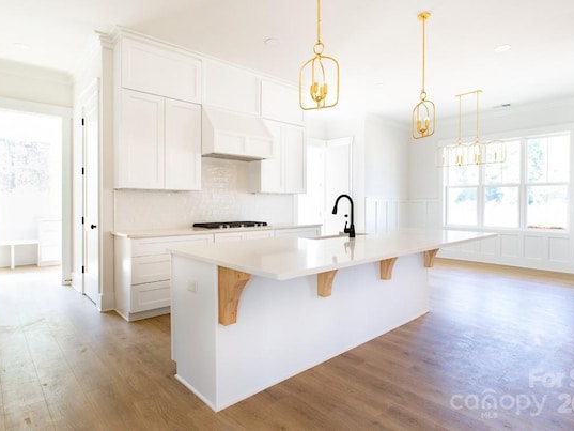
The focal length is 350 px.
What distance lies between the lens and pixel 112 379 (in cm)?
231

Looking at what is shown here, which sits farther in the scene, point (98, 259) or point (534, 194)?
point (534, 194)

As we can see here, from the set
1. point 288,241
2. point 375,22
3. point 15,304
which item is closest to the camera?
point 288,241

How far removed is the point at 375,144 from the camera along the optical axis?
6.77 m

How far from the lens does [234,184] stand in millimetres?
4808

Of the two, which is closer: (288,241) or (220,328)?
(220,328)

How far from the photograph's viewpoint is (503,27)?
3338mm

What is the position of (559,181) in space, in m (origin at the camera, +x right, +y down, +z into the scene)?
(4.56, -0.57, 5.73)

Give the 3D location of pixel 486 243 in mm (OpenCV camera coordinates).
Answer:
(3804, 530, 6561)

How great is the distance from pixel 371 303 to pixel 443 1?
8.59ft

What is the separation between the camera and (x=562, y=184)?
569cm

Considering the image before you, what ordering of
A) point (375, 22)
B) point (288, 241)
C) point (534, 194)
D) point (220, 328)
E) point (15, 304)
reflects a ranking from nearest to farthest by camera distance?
point (220, 328), point (288, 241), point (375, 22), point (15, 304), point (534, 194)

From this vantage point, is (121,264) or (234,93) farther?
(234,93)

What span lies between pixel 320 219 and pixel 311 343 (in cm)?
489

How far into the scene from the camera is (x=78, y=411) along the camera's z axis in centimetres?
196

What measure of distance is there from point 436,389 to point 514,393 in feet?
1.50

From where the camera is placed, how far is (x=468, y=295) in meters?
4.23

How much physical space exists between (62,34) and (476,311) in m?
5.15

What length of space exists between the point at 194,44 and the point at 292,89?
164 cm

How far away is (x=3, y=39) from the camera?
149 inches

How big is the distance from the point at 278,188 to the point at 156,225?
5.56ft

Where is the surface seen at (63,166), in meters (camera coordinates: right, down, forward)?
(-3.05, -0.67, 4.89)

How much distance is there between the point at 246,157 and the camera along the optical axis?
4541 millimetres
